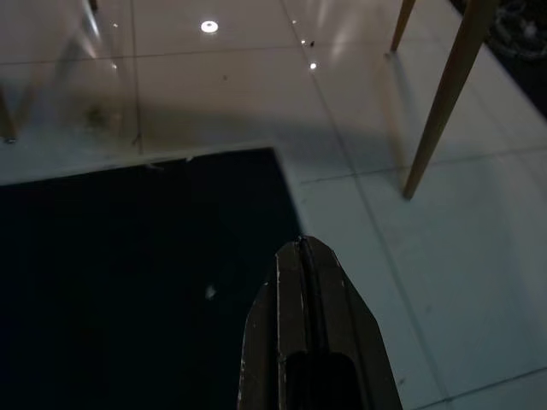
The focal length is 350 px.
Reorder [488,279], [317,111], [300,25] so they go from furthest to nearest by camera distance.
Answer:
1. [300,25]
2. [317,111]
3. [488,279]

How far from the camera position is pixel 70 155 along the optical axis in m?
0.870

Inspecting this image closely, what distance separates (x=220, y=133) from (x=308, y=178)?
0.889 feet

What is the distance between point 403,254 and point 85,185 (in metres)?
0.774

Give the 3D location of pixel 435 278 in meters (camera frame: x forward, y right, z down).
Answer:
(0.799, 0.374, 0.179)

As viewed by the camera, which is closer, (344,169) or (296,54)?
(344,169)

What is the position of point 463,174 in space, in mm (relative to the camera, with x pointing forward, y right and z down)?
(951, 523, -72)

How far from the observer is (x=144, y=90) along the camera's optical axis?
101.3 cm

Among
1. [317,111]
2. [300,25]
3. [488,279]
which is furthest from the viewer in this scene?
[300,25]

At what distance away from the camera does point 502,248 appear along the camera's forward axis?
2.783ft

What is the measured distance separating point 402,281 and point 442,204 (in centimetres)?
25.1

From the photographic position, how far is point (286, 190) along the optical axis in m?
0.866

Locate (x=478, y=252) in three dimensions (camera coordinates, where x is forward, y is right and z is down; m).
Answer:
(0.837, 0.496, 0.126)

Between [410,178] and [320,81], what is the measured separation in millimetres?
450

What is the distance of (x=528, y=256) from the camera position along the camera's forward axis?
0.843 m

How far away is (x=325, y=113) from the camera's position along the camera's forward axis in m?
1.028

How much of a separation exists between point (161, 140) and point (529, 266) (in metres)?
0.972

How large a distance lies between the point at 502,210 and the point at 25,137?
1.249 m

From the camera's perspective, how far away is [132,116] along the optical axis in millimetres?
952

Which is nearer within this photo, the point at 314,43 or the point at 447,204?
the point at 447,204

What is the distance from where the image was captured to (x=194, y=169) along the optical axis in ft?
2.843

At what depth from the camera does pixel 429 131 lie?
74.0 centimetres
